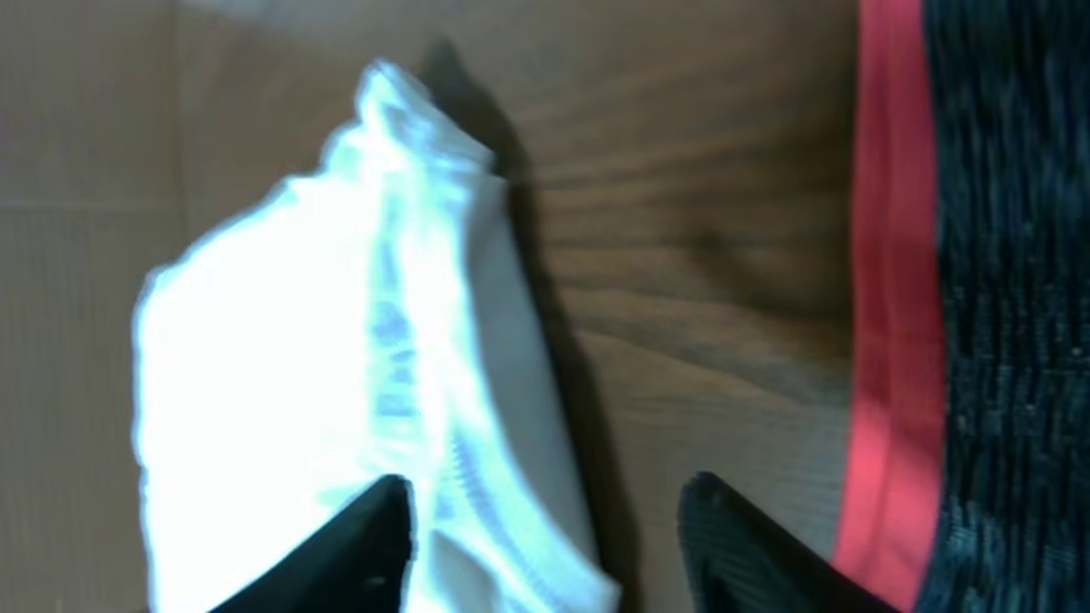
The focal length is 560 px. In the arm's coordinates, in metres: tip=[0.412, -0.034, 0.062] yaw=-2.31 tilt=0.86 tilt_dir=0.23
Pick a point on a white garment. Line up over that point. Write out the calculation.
White garment: pixel (343, 365)
Spot straight below the gripper: (726, 434)
Error right in the picture ~ -0.100 m
Error up in the picture ~ 0.013 m
Picture right, in the arm's axes = (cos(yaw), sin(yaw)) = (cos(-2.31), sin(-2.31)) = (-0.674, -0.739)
Picture up, in the arm's axes = (-sin(yaw), cos(yaw)) = (0.739, -0.674)
Move = error right * picture right + error up * picture up = -0.100 * (-0.674, -0.739) + 0.013 * (0.739, -0.674) = (0.077, 0.065) m
Target = tip + move = (0.412, -0.034) + (0.077, 0.065) = (0.489, 0.031) m
Length of the move = sqrt(0.077**2 + 0.065**2) = 0.101 m
Lined up to begin with (within 0.02 m)? 0.101 >= 0.02, so no
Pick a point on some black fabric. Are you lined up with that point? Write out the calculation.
Black fabric: pixel (1009, 50)
Spot straight below the gripper: (726, 434)
Error right in the picture ~ 0.057 m
Error up in the picture ~ 0.079 m
Picture right, in the arm's axes = (cos(yaw), sin(yaw)) = (cos(-2.31), sin(-2.31)) = (-0.674, -0.739)
Picture up, in the arm's axes = (-sin(yaw), cos(yaw)) = (0.739, -0.674)
Move = error right * picture right + error up * picture up = 0.057 * (-0.674, -0.739) + 0.079 * (0.739, -0.674) = (0.020, -0.095) m
Target = tip + move = (0.412, -0.034) + (0.020, -0.095) = (0.432, -0.129) m
Length of the move = sqrt(0.020**2 + (-0.095)**2) = 0.097 m
Lined up (within 0.02 m)? 0.097 >= 0.02, so no
